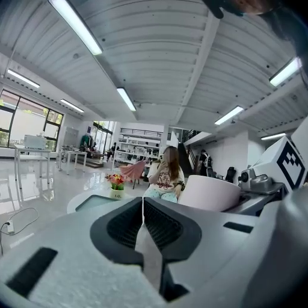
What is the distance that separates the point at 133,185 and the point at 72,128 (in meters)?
4.58

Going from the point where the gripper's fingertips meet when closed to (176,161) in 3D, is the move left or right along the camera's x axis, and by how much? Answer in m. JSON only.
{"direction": "right", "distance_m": 0.311}

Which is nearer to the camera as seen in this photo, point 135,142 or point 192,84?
point 192,84

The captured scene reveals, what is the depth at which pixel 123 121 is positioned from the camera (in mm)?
4276

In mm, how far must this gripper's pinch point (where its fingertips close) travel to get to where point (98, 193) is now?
666

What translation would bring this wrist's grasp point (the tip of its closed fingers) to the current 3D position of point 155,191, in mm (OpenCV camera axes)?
(33, 440, 1058)

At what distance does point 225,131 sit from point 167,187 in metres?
4.55

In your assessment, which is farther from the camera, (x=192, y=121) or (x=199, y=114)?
(x=192, y=121)

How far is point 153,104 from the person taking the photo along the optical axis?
2677 mm

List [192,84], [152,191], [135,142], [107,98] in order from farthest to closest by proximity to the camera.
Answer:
[135,142] → [107,98] → [192,84] → [152,191]

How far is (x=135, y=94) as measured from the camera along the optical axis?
8.198ft

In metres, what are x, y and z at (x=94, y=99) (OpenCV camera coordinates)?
(-2.223, -2.126, 2.743)

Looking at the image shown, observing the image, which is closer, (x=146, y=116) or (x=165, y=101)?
(x=165, y=101)

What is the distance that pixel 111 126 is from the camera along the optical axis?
17.105 feet

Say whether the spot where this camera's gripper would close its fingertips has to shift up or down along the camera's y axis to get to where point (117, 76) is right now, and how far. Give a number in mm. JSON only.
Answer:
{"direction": "up", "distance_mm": 2000}

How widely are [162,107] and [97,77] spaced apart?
7.478 feet

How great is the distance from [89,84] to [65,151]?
7.163ft

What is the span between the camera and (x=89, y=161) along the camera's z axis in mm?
3954

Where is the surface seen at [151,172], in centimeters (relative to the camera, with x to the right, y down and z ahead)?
(-2.6, 24.9, 122.1)

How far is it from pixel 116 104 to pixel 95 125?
2.65 metres

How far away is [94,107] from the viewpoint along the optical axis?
10.988 feet

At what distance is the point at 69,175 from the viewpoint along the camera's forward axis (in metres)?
2.01

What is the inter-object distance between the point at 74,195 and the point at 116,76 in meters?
2.91

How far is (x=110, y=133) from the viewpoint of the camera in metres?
5.26

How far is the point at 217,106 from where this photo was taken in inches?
95.39

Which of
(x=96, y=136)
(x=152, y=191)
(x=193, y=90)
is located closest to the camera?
(x=152, y=191)

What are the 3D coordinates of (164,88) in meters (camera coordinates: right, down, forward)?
(0.321, -1.752, 2.132)
